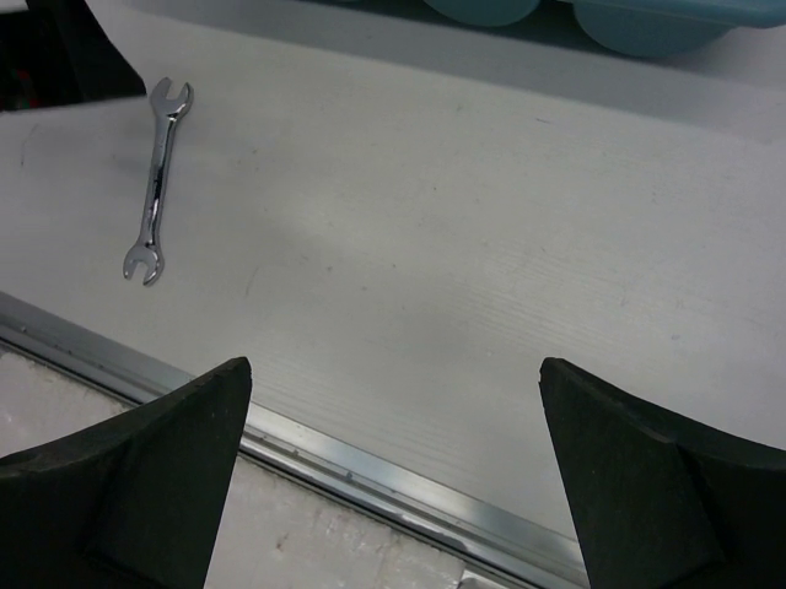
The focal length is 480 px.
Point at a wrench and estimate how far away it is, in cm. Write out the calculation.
Pixel: (157, 178)
Edge pixels: (142, 265), (171, 99)
Size in pixels = √((171 - 142)² + (265 - 99)²) = 169 px
Physical size ≈ 14.6 cm
Distance = focal length × physical size / size in pixels = 480 × 14.6 / 169 = 41.5 cm
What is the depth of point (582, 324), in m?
0.33
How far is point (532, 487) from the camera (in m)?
0.32
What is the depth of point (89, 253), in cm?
40.6
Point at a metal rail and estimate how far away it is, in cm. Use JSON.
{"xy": [370, 466], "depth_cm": 33.7}
